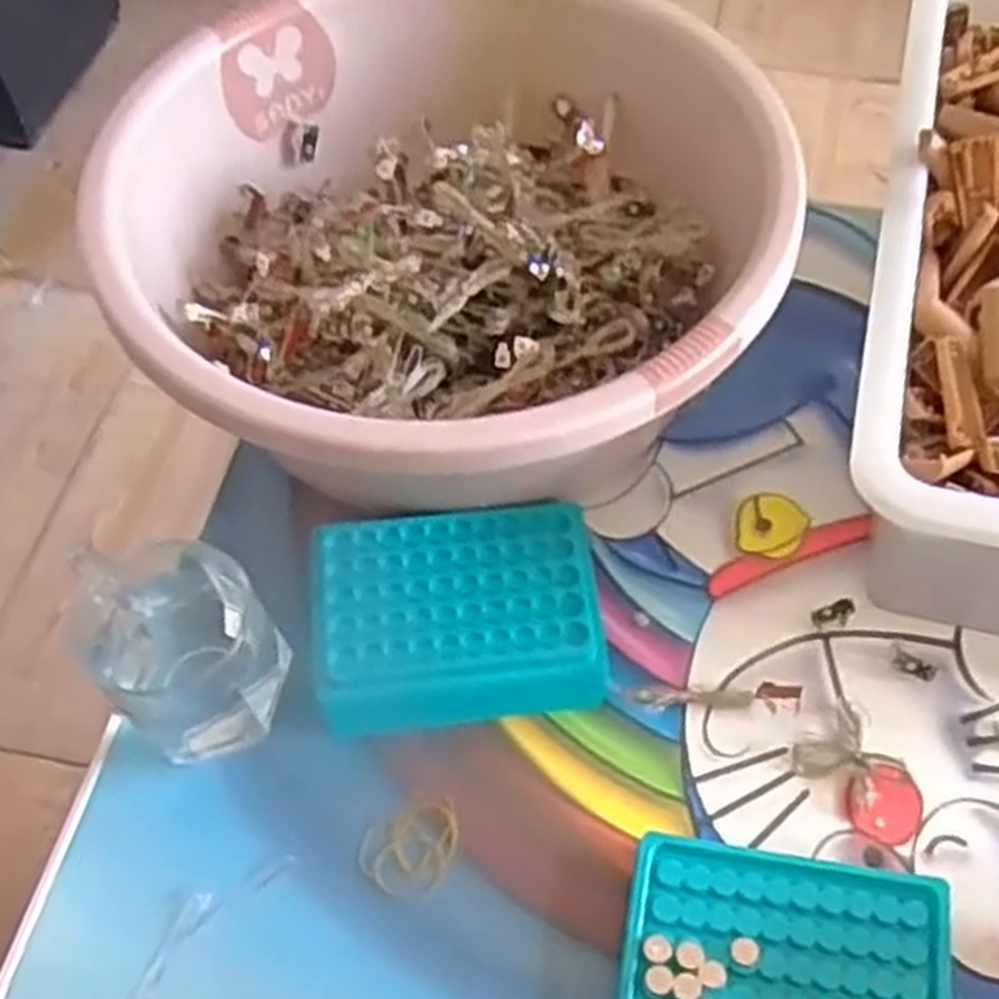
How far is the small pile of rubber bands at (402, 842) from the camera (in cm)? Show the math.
Edge pixels: (359, 849), (457, 849)
Real size ≈ 4.4 cm
Size in the image = 457 - 359 = 98 px
Focal length ≈ 1100 px
Distance from the camera = focal length · real size / size in the image = 1100 · 4.4 / 98 = 49.4 cm
